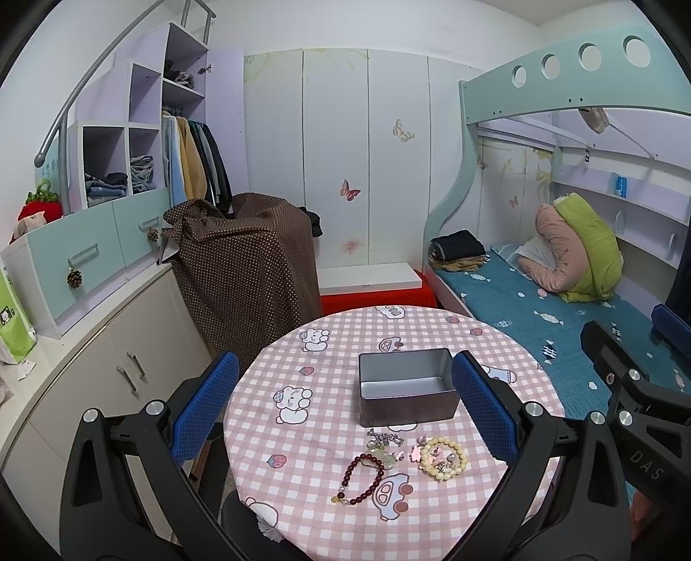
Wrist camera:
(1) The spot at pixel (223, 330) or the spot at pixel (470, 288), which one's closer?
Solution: Going with the spot at pixel (223, 330).
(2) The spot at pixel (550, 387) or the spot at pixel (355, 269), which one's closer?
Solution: Going with the spot at pixel (550, 387).
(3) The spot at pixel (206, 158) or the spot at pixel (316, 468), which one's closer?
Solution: Going with the spot at pixel (316, 468).
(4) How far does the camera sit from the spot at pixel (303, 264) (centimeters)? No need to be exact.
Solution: 116 cm or so.
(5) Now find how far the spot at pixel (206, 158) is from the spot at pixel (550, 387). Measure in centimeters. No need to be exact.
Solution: They're about 158 cm apart.
